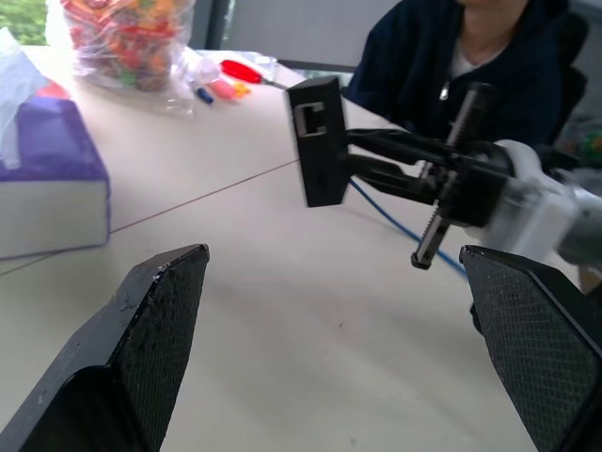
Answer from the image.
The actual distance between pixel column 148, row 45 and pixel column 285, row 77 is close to 0.405 metres.
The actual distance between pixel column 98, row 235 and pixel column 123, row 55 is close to 0.266 metres.
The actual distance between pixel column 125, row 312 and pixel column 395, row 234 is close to 0.368 metres.
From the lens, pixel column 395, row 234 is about 0.407 metres away.
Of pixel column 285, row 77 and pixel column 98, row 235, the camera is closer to pixel column 98, row 235.
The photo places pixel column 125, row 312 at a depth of 0.064 metres.
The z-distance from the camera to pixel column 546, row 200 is 0.168 metres.
